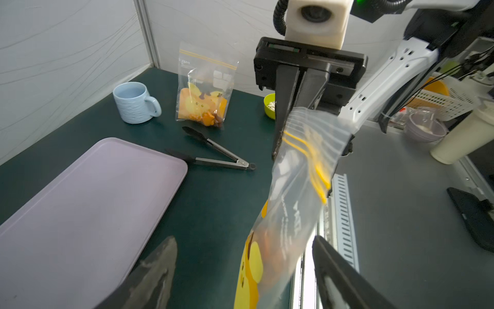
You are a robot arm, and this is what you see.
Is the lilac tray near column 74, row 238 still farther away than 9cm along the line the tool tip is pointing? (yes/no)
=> Yes
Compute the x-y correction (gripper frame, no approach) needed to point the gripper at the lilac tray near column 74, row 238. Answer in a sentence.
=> Shift 33.0cm to the left and 21.1cm down.
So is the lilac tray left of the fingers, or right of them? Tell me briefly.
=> Left, as far as I can tell.
